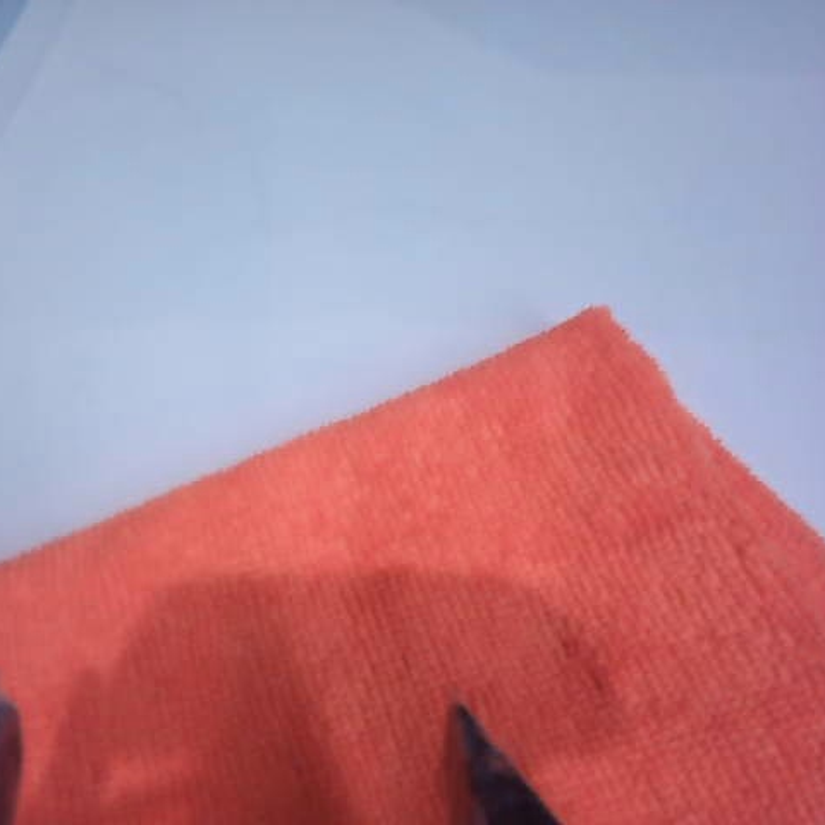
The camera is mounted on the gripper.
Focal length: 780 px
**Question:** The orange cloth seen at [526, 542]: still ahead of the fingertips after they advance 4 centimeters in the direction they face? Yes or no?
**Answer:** Yes.

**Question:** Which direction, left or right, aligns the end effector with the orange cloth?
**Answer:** right

